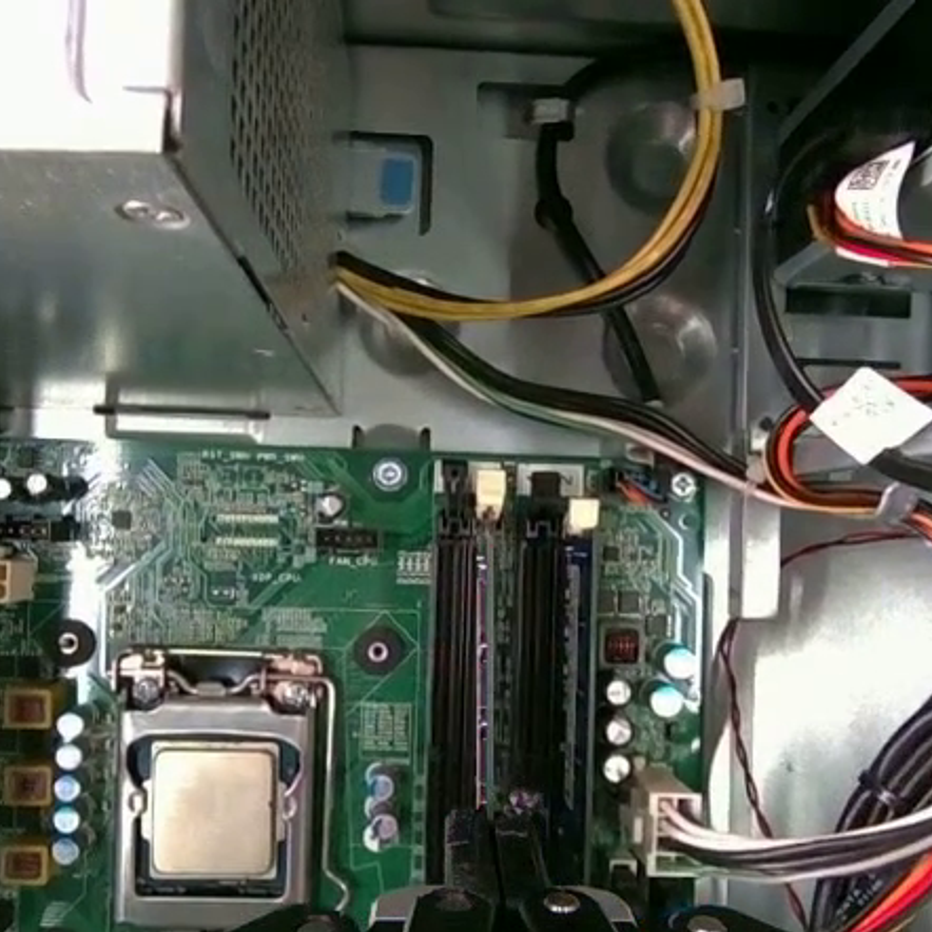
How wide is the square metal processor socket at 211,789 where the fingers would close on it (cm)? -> 3.1 cm.
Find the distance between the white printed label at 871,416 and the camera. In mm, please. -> 137 mm.
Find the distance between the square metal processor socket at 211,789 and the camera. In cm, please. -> 19.7 cm.
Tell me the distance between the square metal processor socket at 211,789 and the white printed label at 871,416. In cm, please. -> 16.1 cm.
